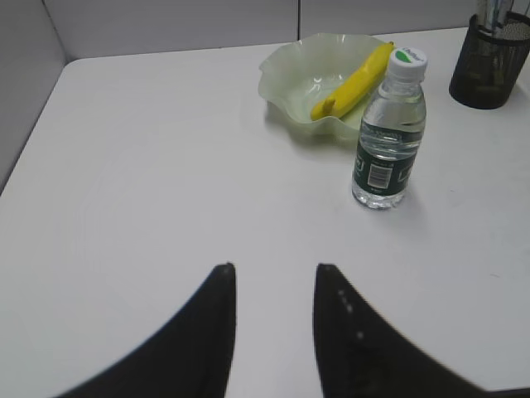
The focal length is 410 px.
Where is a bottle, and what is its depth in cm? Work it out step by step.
Pixel: (392, 124)
Edges: (361, 120), (422, 135)
Size in the image = √((422 - 361)² + (135 - 120)²) = 63 px
Physical size ≈ 5.6 cm
Distance from the camera = focal length × physical size / size in the image = 410 × 5.6 / 63 = 36.4 cm
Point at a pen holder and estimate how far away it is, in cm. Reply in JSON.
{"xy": [490, 62], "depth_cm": 51.3}
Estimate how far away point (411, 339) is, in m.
0.349
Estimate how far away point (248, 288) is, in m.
0.388
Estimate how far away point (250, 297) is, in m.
0.382
